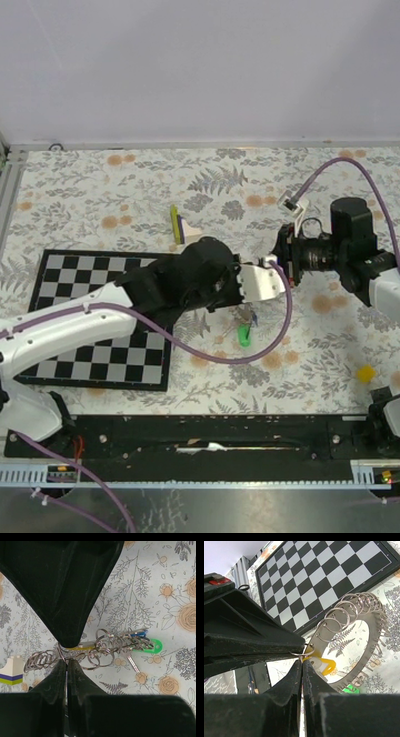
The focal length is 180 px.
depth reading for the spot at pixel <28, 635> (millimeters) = 370
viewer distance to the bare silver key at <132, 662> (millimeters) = 295
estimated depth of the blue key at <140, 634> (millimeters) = 290
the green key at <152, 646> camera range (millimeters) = 278
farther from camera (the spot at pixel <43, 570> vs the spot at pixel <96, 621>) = spot at pixel <96, 621>
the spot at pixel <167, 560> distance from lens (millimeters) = 279
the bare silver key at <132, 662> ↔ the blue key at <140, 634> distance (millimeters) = 47
